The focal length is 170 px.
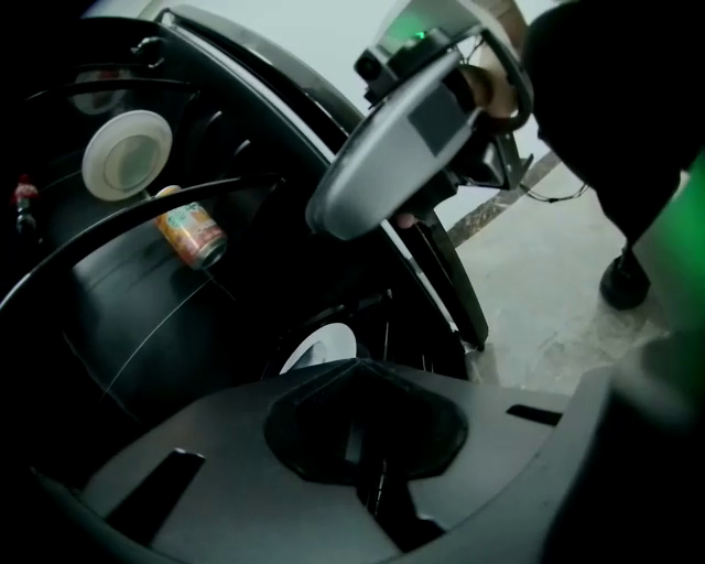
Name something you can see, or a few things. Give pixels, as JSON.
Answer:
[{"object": "can", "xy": [190, 235]}]

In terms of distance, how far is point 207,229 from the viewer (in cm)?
15.2

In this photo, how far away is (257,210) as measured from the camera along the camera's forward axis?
7.31 inches

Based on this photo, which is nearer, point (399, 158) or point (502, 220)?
point (399, 158)

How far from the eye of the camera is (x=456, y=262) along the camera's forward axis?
0.217m

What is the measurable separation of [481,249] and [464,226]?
132mm

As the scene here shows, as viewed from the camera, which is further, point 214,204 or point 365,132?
point 214,204

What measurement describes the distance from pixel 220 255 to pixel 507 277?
1.983 ft

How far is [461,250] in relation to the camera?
53.9cm

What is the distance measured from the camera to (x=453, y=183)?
11.2cm

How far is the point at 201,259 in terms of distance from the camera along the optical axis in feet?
0.496

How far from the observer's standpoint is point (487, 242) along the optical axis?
1.548 feet

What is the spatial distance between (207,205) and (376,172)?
25.9 centimetres

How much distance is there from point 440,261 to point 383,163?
7.31 inches

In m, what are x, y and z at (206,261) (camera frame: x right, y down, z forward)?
(-0.182, -0.025, 0.164)

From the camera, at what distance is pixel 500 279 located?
0.358 metres

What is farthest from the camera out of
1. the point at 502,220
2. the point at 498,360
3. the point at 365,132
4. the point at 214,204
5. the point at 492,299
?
the point at 502,220

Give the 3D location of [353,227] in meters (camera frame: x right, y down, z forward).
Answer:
(-0.001, -0.021, 0.062)
